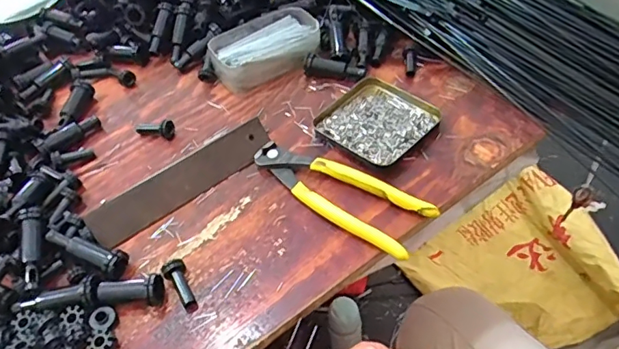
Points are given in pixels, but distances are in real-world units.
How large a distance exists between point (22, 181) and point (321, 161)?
270 mm

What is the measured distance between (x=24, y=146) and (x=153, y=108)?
0.129m

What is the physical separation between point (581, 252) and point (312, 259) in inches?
34.37

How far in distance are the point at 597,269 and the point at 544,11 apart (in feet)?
2.314

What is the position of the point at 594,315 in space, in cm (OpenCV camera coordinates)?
(59.4, 29.2, 104.4)

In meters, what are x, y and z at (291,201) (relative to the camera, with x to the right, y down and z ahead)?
(-0.016, 0.024, 0.438)

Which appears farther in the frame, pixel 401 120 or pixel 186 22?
pixel 186 22

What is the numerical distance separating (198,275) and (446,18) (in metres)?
0.363

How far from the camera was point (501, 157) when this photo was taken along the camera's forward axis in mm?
452

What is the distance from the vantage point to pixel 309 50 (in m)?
0.544

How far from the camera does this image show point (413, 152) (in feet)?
1.513

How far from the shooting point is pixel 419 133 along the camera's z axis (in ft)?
1.545

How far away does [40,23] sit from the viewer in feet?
2.026

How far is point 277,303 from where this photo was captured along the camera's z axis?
38.3cm

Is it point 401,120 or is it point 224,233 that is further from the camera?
point 401,120

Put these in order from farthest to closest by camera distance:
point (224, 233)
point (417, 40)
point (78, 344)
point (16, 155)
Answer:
point (417, 40) > point (16, 155) > point (224, 233) > point (78, 344)

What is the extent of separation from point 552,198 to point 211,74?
0.888 m

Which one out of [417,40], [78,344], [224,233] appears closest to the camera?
[78,344]

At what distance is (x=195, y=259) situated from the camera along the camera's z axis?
408 millimetres

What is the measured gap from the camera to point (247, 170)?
1.529 ft

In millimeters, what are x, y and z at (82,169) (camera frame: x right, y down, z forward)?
(-221, -5, 488)

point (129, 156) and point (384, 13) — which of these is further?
point (384, 13)

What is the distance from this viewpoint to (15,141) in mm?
494
